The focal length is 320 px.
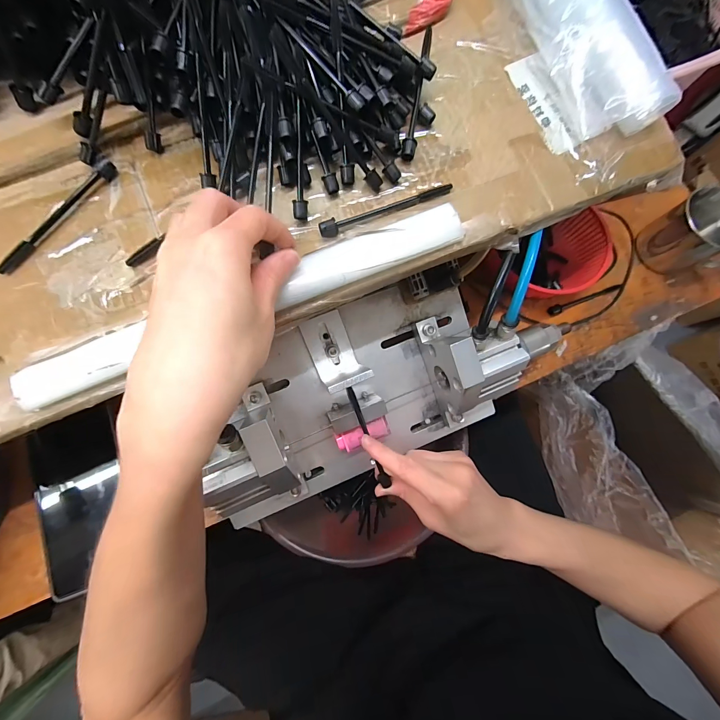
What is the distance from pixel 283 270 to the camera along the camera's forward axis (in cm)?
19.2

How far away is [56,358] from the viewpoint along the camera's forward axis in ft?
0.654

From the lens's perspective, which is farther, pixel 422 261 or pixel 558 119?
pixel 558 119

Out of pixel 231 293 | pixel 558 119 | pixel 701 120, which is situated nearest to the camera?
pixel 231 293

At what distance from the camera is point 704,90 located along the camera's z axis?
117.4 centimetres

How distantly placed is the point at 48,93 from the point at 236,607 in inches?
21.31

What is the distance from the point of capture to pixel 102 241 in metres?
0.219

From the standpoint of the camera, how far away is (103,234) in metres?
0.220

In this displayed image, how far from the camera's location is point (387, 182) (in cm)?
23.2

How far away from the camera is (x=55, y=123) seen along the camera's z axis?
22.2 centimetres

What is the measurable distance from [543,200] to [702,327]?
4.753ft

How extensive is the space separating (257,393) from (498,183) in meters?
0.251

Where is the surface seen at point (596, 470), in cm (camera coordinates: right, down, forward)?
(43.9, 20.6, 60.4)

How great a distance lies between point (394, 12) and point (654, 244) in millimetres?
381

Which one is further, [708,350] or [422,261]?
[708,350]

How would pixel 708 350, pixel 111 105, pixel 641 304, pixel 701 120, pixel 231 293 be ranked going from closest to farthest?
pixel 231 293
pixel 111 105
pixel 641 304
pixel 708 350
pixel 701 120

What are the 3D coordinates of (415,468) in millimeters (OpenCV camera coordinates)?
(43, 85, 253)

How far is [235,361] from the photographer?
14.2cm

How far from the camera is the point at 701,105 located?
4.017 ft

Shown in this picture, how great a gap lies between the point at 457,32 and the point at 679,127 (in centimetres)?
170.7

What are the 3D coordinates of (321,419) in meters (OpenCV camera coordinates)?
(-0.036, 0.055, 0.302)

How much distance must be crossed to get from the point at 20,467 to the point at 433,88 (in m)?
0.492

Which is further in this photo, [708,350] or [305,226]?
[708,350]
